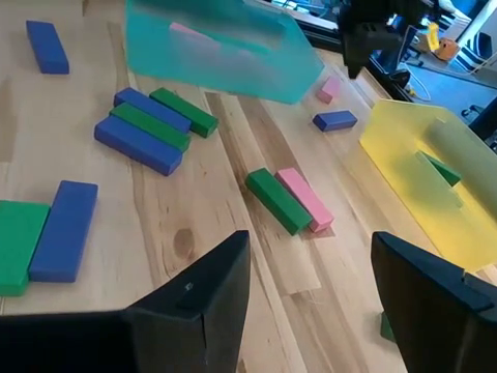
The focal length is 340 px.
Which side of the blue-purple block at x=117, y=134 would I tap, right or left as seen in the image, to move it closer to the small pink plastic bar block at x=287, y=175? Left.
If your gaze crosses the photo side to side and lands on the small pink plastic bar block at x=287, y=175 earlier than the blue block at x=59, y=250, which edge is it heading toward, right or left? Left.
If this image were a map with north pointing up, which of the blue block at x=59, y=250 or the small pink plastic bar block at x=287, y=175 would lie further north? The small pink plastic bar block.
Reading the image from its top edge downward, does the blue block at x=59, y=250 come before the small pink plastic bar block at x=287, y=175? No.
